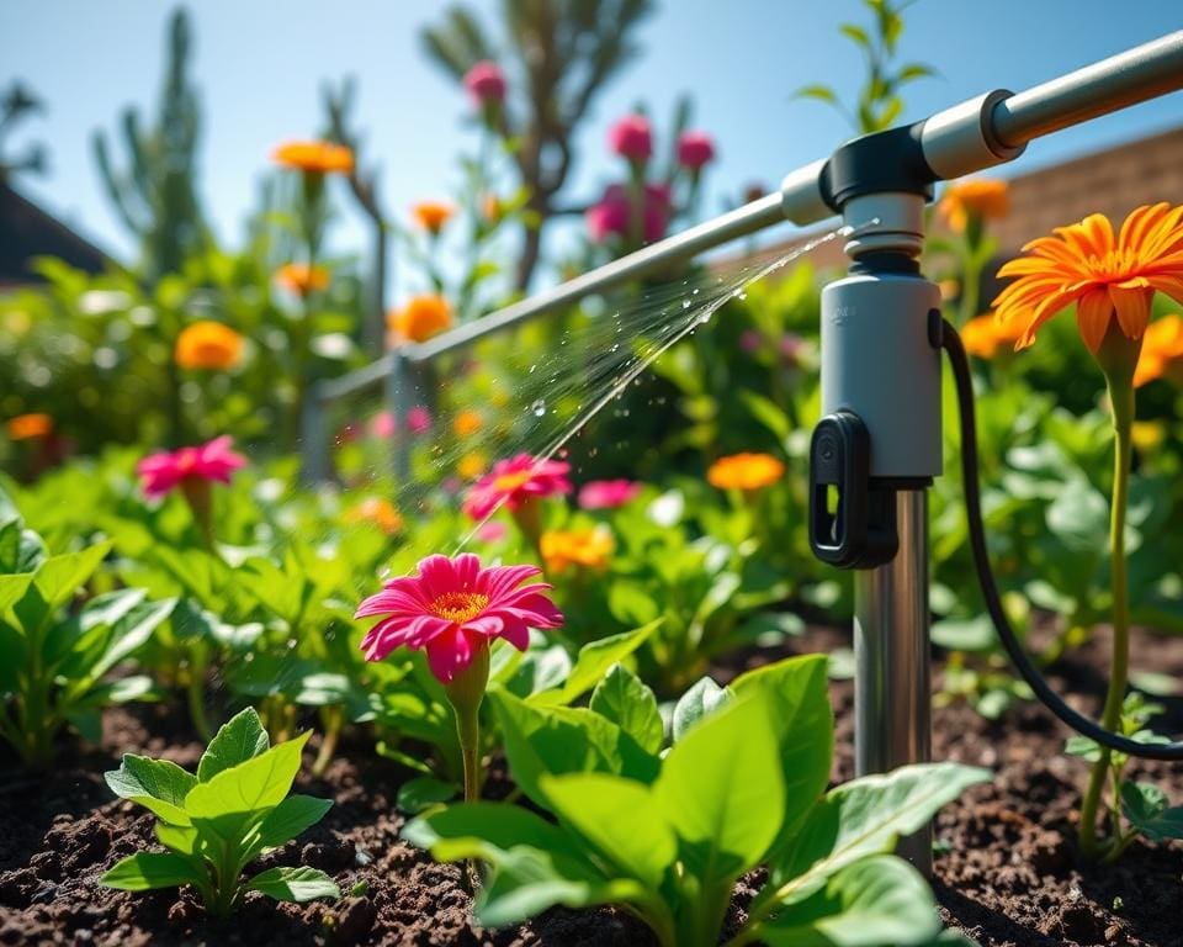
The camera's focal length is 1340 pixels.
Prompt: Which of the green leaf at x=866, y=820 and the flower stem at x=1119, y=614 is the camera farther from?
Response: flower stem

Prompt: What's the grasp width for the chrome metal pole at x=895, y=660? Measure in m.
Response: 0.030

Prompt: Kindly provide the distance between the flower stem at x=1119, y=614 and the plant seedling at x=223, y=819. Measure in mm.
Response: 368

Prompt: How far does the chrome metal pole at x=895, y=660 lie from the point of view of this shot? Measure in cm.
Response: 53.7

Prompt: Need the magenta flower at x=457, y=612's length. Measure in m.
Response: 0.072

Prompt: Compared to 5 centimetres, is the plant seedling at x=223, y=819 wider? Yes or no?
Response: yes

